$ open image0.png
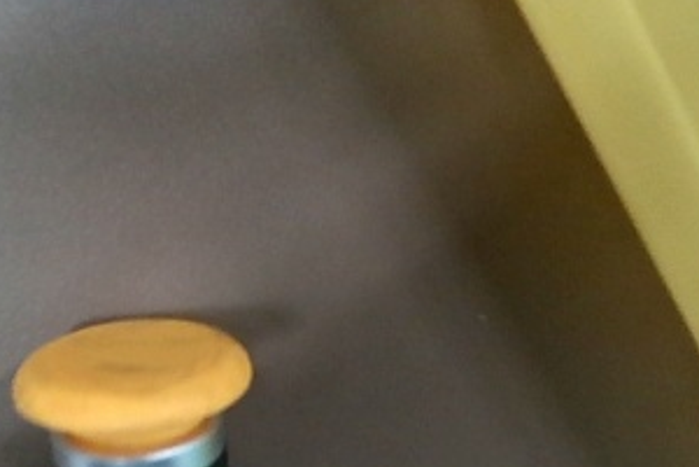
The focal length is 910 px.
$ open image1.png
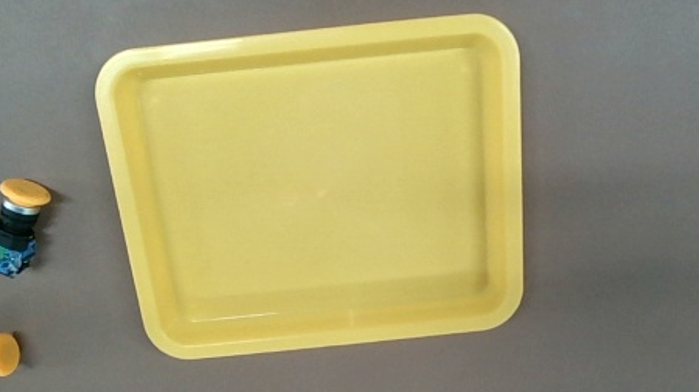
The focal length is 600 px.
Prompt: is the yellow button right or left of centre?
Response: left

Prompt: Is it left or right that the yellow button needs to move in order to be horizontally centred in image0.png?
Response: right

